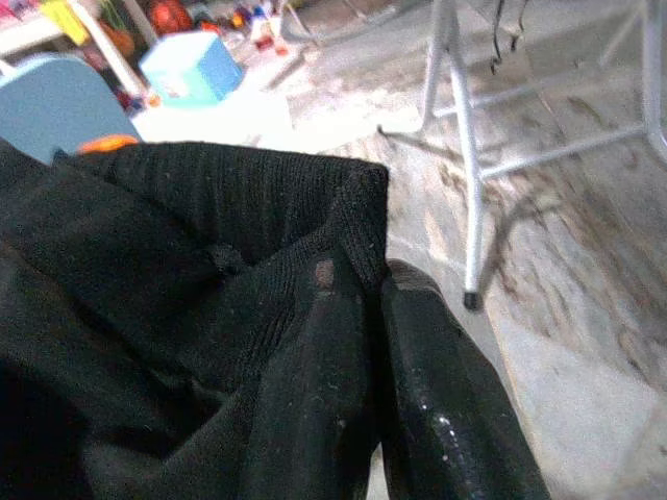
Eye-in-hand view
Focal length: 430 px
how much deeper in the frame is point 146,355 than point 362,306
0.044 metres.

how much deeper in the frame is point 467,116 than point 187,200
0.616 metres.

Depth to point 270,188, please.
0.111 metres.

